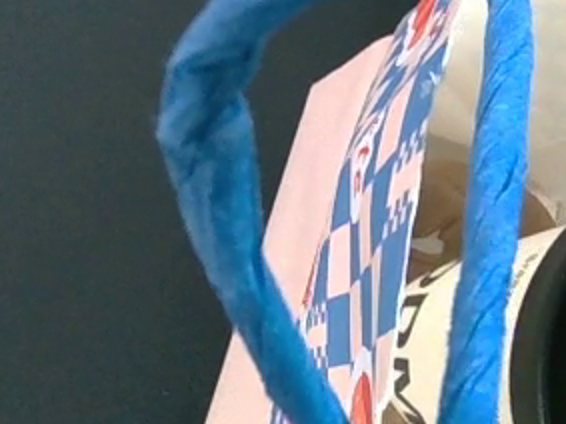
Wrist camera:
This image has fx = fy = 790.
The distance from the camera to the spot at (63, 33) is 20.9 in.
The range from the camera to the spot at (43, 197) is 19.2 in.
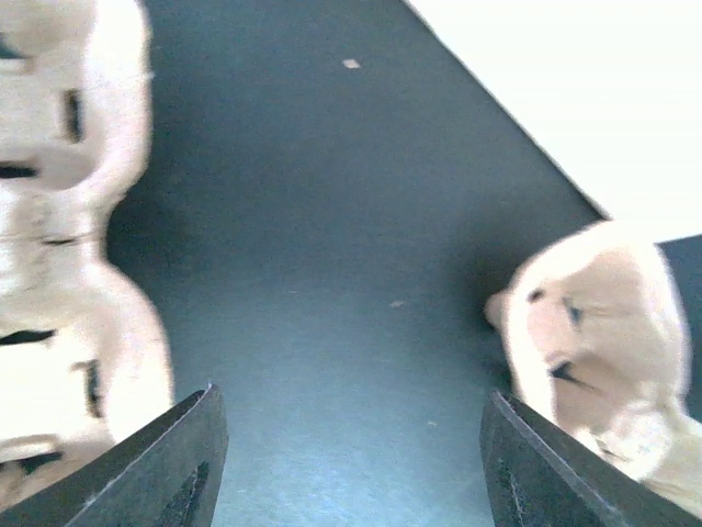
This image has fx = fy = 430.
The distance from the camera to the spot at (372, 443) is 8.2 in.
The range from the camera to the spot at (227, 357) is 7.4 in.
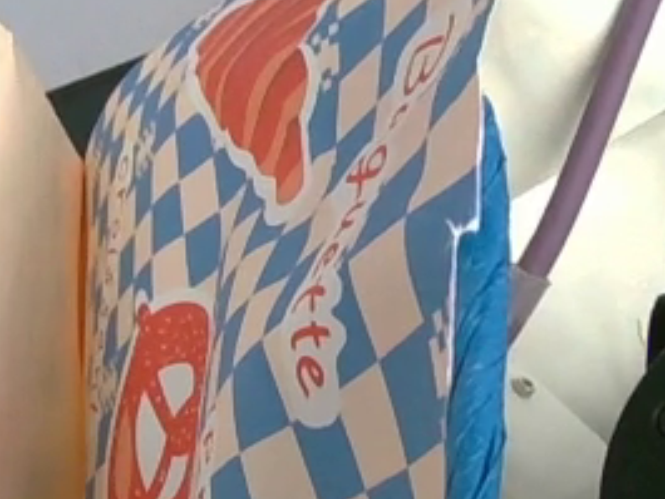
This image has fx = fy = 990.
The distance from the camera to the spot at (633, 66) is 7.8 in.
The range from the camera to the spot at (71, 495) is 9.7 in.
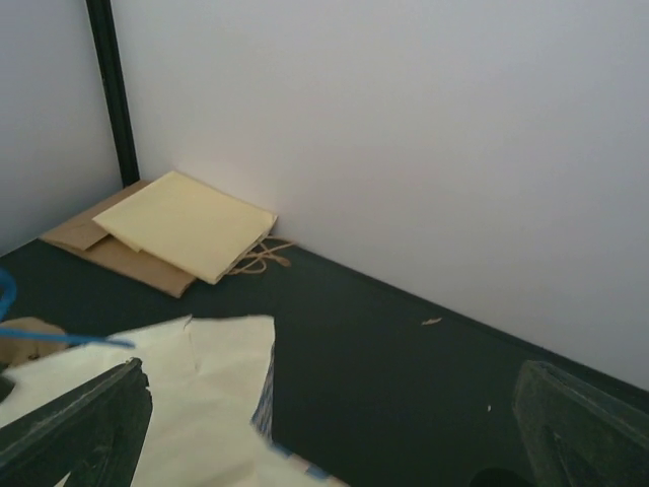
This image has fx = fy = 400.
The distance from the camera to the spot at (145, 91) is 30.8 in.
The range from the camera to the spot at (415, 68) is 21.2 in.
